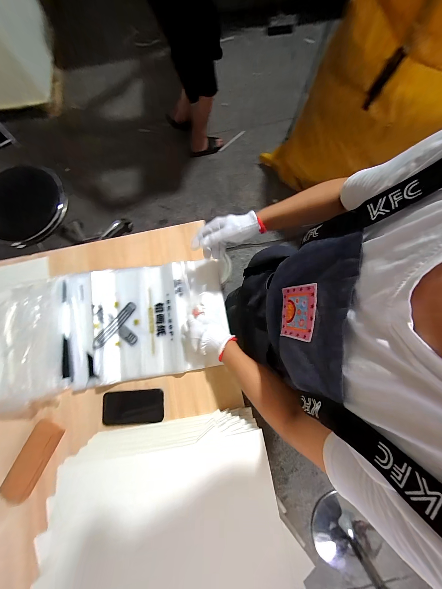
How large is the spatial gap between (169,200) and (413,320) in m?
1.69

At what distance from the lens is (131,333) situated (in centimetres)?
57.2

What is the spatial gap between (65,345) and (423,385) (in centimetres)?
71.4

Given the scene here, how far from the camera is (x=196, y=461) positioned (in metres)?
0.39

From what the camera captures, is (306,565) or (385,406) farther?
(306,565)

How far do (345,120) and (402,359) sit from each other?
138.0cm

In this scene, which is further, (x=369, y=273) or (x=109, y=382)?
(x=109, y=382)

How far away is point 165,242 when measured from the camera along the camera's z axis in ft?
2.14

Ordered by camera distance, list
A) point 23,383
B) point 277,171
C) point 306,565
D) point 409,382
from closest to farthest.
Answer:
1. point 409,382
2. point 306,565
3. point 23,383
4. point 277,171

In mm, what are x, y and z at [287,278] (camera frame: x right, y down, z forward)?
(106, -25, 340)

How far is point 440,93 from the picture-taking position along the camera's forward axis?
30.04 inches

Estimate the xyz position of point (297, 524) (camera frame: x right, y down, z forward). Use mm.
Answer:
(431, 1297, 1200)

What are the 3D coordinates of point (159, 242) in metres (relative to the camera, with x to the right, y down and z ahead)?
(-0.187, -0.158, 0.647)

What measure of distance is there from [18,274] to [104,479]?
0.60m

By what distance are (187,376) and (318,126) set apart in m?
1.45

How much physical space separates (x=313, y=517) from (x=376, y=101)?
2106mm

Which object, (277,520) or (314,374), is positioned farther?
(277,520)

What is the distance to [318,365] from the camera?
10.14 inches

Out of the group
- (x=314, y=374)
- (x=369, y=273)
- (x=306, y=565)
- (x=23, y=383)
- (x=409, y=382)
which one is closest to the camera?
(x=409, y=382)

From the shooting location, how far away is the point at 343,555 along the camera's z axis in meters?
1.13

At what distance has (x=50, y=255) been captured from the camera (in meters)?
0.63

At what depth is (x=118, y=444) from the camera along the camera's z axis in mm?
436

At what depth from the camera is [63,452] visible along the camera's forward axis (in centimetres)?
52.2
